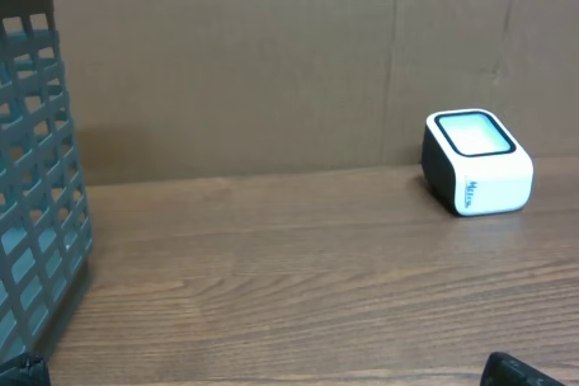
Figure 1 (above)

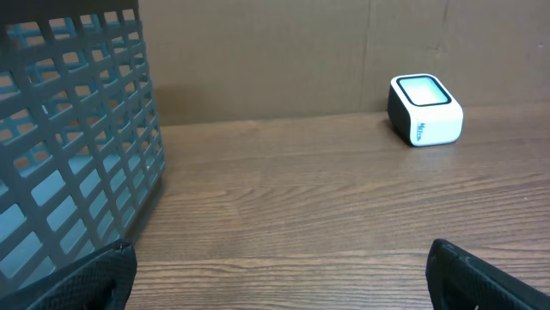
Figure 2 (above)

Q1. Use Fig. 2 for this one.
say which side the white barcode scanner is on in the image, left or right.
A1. Right

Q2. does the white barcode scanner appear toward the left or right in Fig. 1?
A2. Right

